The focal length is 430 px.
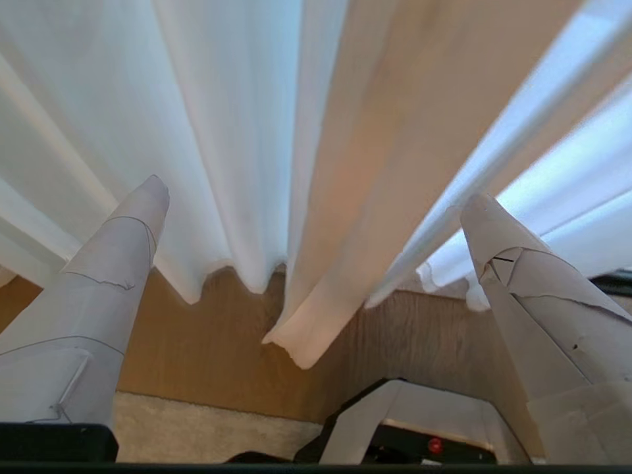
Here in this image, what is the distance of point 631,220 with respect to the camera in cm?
72.9

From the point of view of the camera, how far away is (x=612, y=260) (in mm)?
816

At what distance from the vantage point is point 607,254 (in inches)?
31.42

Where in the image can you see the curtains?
(224, 132)

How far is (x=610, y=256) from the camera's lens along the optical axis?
31.55 inches
